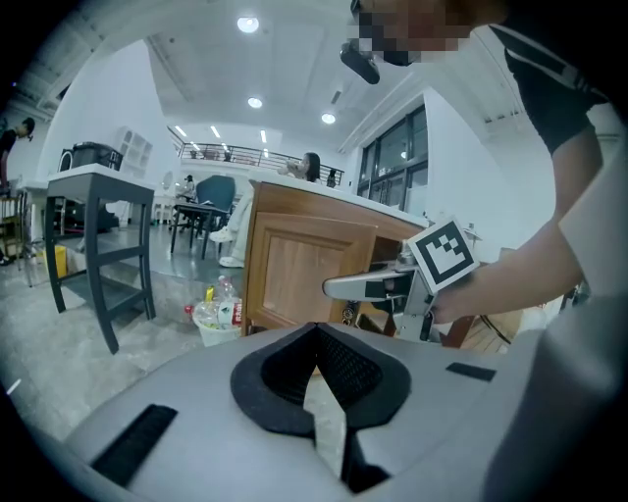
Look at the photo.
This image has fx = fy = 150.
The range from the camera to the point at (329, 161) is 5.69 m.
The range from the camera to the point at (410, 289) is 0.15 m.
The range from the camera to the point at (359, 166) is 5.20 m.
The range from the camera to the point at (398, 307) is 0.17 m.
